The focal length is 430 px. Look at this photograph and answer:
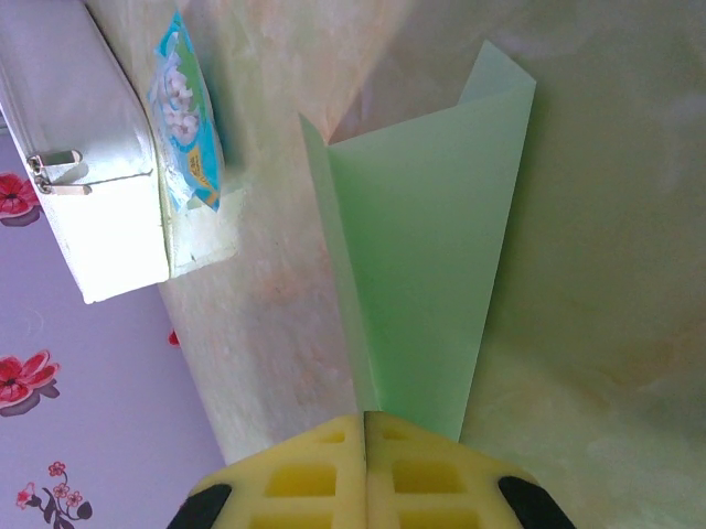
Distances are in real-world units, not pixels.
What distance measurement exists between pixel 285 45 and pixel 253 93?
1.49 inches

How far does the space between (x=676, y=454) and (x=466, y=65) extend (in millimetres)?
91

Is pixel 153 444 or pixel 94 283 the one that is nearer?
pixel 94 283

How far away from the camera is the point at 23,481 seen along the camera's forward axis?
59.0 cm

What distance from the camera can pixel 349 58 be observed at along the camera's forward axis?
12.6 centimetres

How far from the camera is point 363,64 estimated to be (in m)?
0.122

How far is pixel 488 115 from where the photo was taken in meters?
0.091

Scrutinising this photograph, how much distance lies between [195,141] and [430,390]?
164 millimetres

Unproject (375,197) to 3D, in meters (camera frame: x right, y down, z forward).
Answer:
(0.005, -0.018, 0.118)

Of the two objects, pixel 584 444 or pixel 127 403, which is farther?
pixel 127 403

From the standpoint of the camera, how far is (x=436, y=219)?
0.105 m

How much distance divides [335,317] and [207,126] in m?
0.108

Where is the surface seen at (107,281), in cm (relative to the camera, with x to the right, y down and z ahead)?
(-26.7, 1.8, 45.9)

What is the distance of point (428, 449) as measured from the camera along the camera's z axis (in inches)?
2.88

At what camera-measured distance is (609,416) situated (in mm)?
92

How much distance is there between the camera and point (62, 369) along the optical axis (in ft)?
2.080

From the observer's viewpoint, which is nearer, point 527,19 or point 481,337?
point 527,19

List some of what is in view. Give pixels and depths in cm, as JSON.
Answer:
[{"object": "folded paper", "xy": [429, 252], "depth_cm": 11.0}]
